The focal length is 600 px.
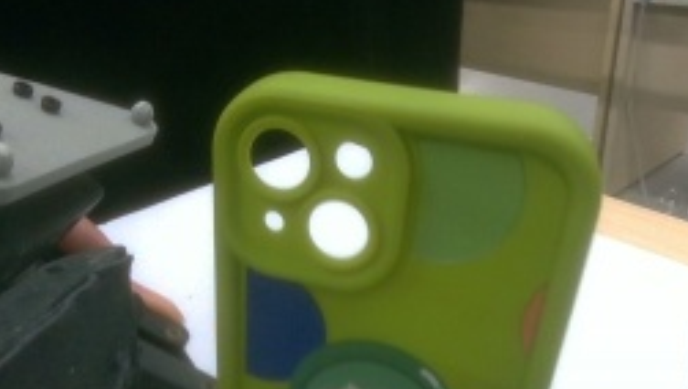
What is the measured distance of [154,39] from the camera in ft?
3.81

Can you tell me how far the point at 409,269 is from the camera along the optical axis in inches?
4.62

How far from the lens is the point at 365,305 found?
12.3 cm

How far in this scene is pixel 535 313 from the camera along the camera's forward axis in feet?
0.37

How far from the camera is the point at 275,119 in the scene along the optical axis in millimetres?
111

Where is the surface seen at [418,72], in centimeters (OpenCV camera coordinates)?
(18.7, -30.5, 151.4)

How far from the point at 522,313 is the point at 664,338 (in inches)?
10.13

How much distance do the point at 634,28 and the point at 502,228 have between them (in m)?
1.67

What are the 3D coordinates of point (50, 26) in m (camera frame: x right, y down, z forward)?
(-0.479, -0.275, 0.998)

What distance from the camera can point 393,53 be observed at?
1548 mm

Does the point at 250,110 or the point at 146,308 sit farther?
the point at 146,308

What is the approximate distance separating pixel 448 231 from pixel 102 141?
83mm

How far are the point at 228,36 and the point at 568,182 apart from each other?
50.33 inches

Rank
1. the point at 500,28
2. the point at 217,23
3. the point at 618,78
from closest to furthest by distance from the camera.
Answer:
the point at 217,23 < the point at 618,78 < the point at 500,28

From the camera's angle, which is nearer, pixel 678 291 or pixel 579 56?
pixel 678 291

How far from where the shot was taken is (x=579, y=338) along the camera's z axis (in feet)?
1.07

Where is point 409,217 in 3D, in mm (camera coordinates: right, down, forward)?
(13, 5, 113)

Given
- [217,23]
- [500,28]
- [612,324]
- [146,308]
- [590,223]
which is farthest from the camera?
[500,28]

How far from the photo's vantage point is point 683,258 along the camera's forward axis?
0.41m

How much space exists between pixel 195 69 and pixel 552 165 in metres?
1.22

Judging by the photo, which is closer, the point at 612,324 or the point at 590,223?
the point at 590,223

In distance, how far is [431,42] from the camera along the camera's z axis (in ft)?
4.77

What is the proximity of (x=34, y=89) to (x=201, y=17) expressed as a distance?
1.17 m
